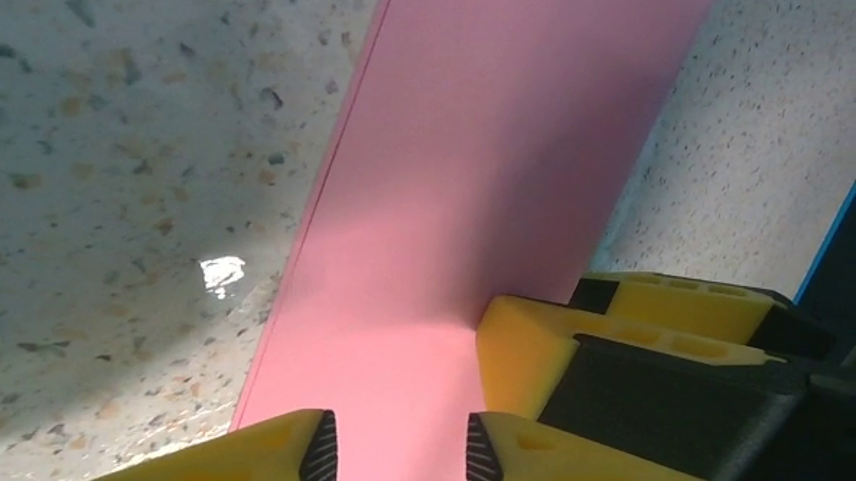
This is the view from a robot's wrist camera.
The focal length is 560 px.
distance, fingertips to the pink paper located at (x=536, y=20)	9.0 centimeters
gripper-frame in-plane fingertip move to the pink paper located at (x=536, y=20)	2.9 centimeters to the right; 5.8 centimeters up
